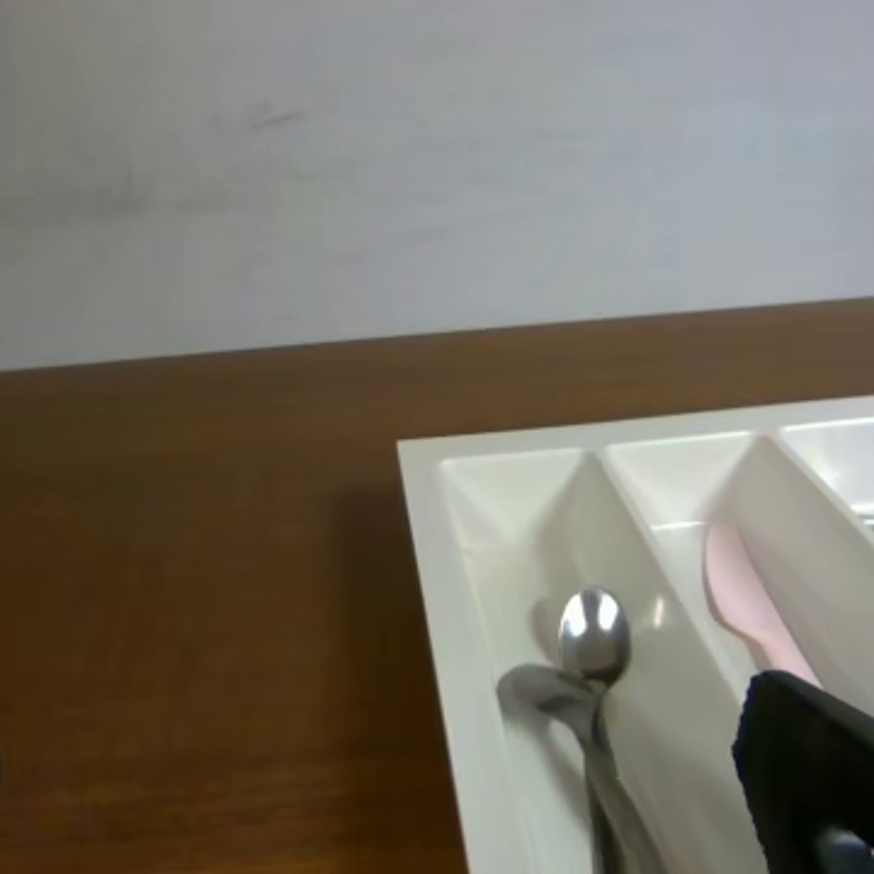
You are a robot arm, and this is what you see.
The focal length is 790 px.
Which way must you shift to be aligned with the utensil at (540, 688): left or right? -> Right
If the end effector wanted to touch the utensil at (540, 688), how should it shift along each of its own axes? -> 6.6 cm to the right, 14.9 cm down and 16.2 cm forward
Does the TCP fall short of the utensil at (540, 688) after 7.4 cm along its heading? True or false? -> True
